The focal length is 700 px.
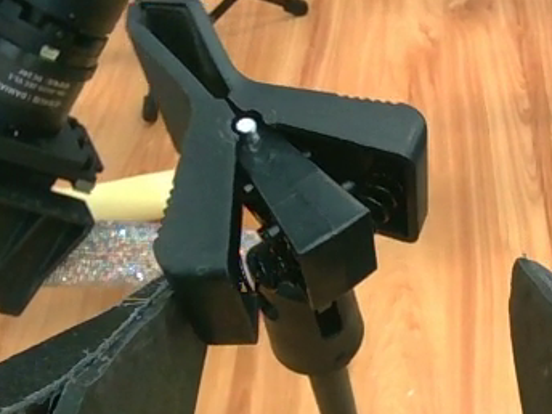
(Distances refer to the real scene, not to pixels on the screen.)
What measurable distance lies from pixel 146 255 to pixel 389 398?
16.5cm

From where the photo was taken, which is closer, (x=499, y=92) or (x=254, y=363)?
(x=254, y=363)

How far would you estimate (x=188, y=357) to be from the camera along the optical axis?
0.130 metres

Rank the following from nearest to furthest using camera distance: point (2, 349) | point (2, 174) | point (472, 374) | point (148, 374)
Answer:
point (148, 374) < point (2, 174) < point (472, 374) < point (2, 349)

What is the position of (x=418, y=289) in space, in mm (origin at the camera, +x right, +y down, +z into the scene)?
(94, 54, 451)

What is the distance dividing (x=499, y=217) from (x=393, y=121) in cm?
37.3

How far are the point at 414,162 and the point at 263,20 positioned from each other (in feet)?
1.826

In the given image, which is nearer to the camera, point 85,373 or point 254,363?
point 85,373

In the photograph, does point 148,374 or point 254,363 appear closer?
point 148,374

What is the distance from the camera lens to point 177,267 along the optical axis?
116 millimetres

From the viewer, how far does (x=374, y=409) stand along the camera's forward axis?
411 mm

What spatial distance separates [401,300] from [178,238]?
34.9 cm

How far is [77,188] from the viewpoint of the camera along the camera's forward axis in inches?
13.82

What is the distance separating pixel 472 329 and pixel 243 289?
338mm

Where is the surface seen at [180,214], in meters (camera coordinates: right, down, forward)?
(-0.016, 0.001, 0.121)

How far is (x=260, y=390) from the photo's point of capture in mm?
434

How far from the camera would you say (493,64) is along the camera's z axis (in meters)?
0.557

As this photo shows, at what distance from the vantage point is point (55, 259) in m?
0.374

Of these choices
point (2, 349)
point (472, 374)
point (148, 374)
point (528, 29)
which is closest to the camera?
point (148, 374)

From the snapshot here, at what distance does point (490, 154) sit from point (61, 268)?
11.97 inches

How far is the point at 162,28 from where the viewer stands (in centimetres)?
15.4

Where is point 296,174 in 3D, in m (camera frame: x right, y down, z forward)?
(0.004, -0.006, 0.121)

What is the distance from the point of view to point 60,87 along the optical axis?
32.5 centimetres
